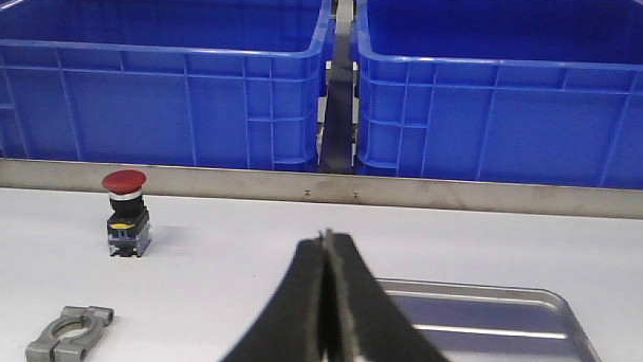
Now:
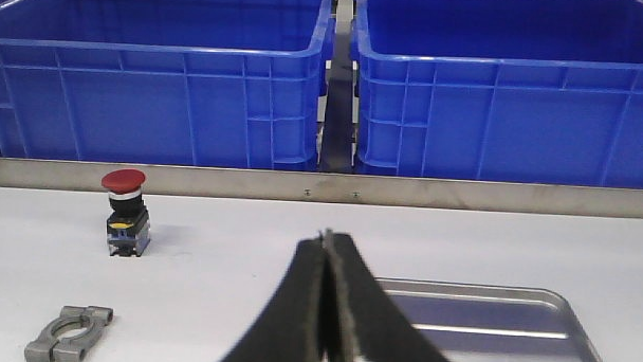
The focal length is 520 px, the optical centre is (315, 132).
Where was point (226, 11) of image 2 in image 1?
[227, 11]
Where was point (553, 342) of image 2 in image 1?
[552, 342]
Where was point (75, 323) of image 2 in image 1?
[76, 323]
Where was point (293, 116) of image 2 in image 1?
[293, 117]
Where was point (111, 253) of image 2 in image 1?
[112, 253]
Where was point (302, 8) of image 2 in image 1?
[303, 9]
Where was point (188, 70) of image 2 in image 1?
[189, 71]
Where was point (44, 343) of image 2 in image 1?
[45, 343]
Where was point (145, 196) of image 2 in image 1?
[145, 196]
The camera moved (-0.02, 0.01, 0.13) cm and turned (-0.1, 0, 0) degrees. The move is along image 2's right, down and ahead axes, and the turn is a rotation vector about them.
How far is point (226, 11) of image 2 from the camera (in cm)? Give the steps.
In image 1: (227, 11)
Lens distortion: small
Without the rotation = (227, 11) rotated by (0.1, 0, 0) degrees = (227, 10)
Shift in x = 227 − 226 = 1 px, too small to triangulate
Estimated depth ≈ 83.6 cm
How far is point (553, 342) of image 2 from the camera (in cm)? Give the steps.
In image 1: (552, 342)
Lens distortion: small
Without the rotation = (552, 342) rotated by (0.1, 0, 0) degrees = (552, 341)
Shift in x = 552 − 553 = -1 px, too small to triangulate
Estimated depth ≈ 39.8 cm
